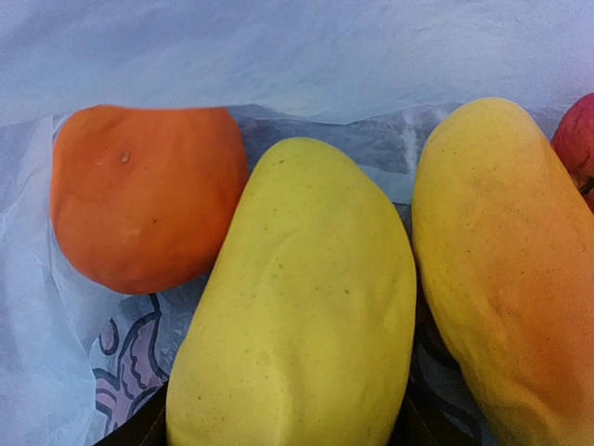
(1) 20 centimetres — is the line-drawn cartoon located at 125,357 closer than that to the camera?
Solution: Yes
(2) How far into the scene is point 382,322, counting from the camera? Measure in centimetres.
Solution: Around 7.3 centimetres
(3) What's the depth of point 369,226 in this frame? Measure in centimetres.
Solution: Around 7.9 centimetres
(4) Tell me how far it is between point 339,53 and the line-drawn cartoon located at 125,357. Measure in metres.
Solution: Around 0.172 metres
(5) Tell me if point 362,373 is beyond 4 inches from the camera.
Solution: No
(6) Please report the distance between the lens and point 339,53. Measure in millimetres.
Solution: Around 136 millimetres
